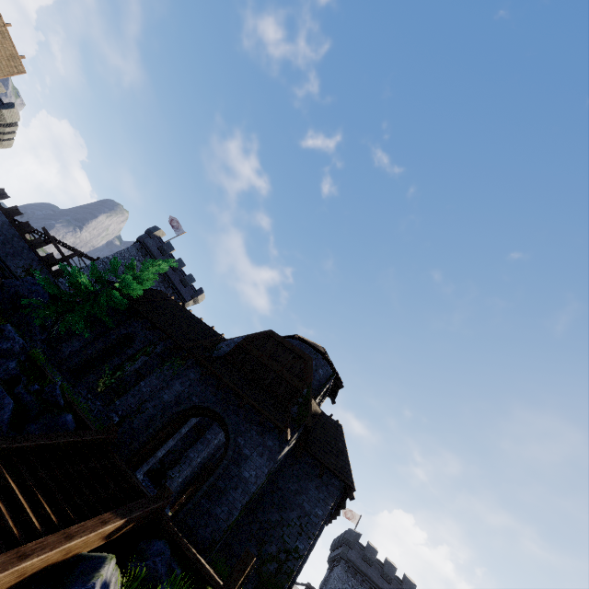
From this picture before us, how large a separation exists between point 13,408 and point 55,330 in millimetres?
11759

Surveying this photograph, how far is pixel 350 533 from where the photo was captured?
38469 mm

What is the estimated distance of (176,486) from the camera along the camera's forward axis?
61.8 ft

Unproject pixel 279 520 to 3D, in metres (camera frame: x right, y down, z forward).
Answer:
(-0.69, 10.20, 13.29)

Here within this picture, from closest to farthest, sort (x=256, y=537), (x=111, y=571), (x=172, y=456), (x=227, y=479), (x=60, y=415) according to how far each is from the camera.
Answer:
1. (x=111, y=571)
2. (x=60, y=415)
3. (x=227, y=479)
4. (x=256, y=537)
5. (x=172, y=456)

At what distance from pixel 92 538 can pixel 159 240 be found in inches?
1497

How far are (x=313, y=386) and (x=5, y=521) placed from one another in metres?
15.1

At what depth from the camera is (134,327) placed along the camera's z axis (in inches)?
793

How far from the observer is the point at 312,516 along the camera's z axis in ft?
44.3

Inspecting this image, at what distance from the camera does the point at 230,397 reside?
14.1 metres

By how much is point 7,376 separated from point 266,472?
380 inches

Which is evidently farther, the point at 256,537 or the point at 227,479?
the point at 256,537

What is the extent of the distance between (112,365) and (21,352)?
7.60 meters

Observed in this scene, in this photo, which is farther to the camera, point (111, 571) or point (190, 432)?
point (190, 432)

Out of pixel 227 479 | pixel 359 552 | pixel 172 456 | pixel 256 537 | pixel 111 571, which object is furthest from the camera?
pixel 359 552

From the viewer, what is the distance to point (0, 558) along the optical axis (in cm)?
508

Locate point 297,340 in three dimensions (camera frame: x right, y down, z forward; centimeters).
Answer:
(23, 332, 2106)

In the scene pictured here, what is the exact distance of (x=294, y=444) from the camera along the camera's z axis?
615 inches

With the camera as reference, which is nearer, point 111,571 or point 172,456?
point 111,571

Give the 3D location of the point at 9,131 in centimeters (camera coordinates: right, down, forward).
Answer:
(-3279, -1881, 3391)

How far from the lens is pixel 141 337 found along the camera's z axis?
64.3ft

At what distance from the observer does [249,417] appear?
1348 cm

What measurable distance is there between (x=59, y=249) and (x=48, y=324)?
25.2 m
